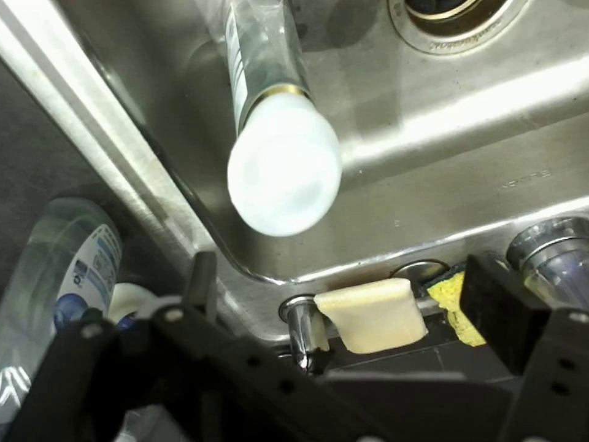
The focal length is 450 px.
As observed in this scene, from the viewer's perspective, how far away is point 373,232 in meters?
0.388

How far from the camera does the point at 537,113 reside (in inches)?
16.14

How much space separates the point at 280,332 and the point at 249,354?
1.142ft

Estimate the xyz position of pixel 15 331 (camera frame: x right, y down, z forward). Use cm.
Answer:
(-14.0, 5.6, 21.5)

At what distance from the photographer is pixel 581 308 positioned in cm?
31.7

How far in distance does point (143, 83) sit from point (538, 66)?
33.5 cm

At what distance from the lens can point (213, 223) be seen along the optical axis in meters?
0.334

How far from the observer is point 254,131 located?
0.625 feet

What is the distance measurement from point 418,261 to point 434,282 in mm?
24

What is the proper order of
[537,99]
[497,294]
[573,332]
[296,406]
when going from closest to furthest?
[296,406] → [573,332] → [497,294] → [537,99]

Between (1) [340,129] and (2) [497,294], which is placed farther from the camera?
(1) [340,129]

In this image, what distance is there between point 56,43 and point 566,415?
25.7cm

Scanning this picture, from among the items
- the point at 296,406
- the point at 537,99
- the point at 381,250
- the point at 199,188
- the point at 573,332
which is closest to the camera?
the point at 296,406

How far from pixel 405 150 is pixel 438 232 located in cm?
9.9

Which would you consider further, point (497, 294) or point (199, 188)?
point (199, 188)

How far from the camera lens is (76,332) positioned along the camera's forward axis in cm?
9.9

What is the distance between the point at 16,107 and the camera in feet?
0.817

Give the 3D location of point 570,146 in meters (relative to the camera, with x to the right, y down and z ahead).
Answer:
(0.220, -0.060, 0.380)

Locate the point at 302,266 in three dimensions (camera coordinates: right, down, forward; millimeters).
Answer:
(7, 39, 387)

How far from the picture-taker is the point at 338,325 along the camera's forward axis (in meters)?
0.384

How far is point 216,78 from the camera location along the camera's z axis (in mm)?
381

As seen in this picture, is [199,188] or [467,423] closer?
[467,423]

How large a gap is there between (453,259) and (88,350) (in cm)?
32.9
